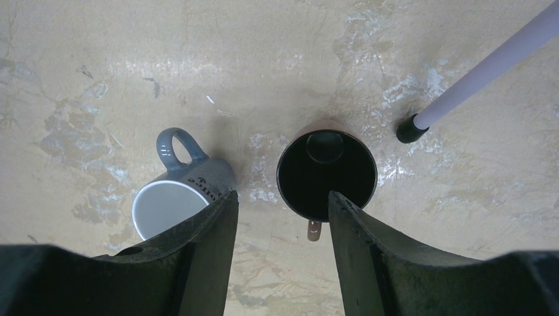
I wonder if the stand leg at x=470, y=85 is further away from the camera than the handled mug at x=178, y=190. No.
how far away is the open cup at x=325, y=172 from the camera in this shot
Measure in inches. Roughly 10.5 in from the viewpoint.
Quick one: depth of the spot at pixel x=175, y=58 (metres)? It's about 0.261 m away.
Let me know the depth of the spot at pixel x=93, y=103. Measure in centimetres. Estimated at 28.5 cm.
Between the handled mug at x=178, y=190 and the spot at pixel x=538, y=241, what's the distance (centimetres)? roughly 34.3 cm
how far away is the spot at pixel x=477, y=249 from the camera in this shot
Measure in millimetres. Close to 292 mm.
